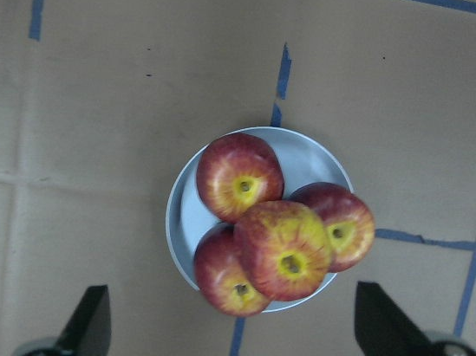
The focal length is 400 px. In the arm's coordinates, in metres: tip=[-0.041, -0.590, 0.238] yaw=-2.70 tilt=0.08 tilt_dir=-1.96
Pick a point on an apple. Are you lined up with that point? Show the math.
Apple: at (348, 217)
Going straight down, the gripper lands at: (203, 205)
Error right in the image ≈ 0.119 m
Error up in the image ≈ -0.012 m
Image right, in the arm's axes = (cos(yaw), sin(yaw)) = (cos(-2.70), sin(-2.70)) = (-0.904, -0.427)
Image up, in the arm's axes = (-sin(yaw), cos(yaw)) = (0.427, -0.904)
Move = error right × image right + error up × image up = 0.119 × (-0.904, -0.427) + (-0.012) × (0.427, -0.904) = (-0.113, -0.040) m
New position = tip + move = (-0.041, -0.590) + (-0.113, -0.040) = (-0.154, -0.630) m
Length of the move = √((-0.113)² + (-0.040)²) = 0.120 m
Lined up (within 0.02 m)? 0.120 ≥ 0.02, so no
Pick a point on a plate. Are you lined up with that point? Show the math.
Plate: at (307, 163)
Going straight down, the gripper lands at: (203, 205)
Error right in the image ≈ 0.105 m
Error up in the image ≈ 0.028 m
Image right, in the arm's axes = (cos(yaw), sin(yaw)) = (cos(-2.70), sin(-2.70)) = (-0.904, -0.427)
Image up, in the arm's axes = (-sin(yaw), cos(yaw)) = (0.427, -0.904)
Move = error right × image right + error up × image up = 0.105 × (-0.904, -0.427) + 0.028 × (0.427, -0.904) = (-0.083, -0.070) m
New position = tip + move = (-0.041, -0.590) + (-0.083, -0.070) = (-0.124, -0.660) m
Length of the move = √((-0.083)² + (-0.070)²) = 0.109 m
Lined up (within 0.02 m)? 0.109 ≥ 0.02, so no
